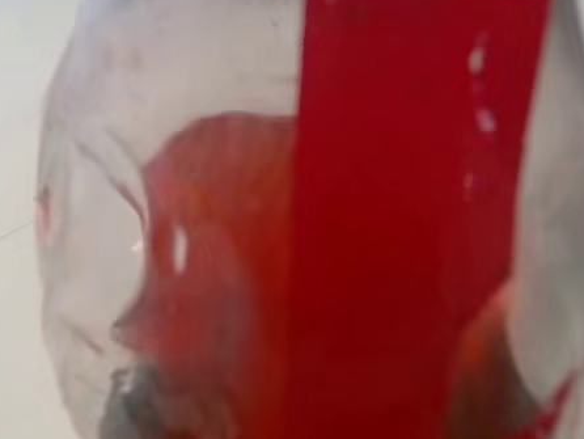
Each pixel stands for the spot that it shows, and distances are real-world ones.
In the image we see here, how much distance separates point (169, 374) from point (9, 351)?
90mm

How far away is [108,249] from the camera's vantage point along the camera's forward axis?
0.185m

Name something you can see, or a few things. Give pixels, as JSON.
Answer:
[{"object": "red label strip", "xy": [400, 250]}]

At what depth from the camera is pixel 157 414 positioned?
95mm

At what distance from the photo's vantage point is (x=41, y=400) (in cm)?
15.5

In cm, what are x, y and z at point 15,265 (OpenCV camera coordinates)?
(-11.2, 1.8, 19.8)

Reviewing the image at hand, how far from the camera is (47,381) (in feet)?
0.534

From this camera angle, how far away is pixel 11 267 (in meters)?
0.197

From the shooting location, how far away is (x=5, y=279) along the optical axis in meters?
0.192

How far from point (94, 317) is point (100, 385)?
35mm

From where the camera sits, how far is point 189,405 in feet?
0.323

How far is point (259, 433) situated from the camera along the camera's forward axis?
0.089 metres

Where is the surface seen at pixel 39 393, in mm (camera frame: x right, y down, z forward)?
(-81, 56, 157)
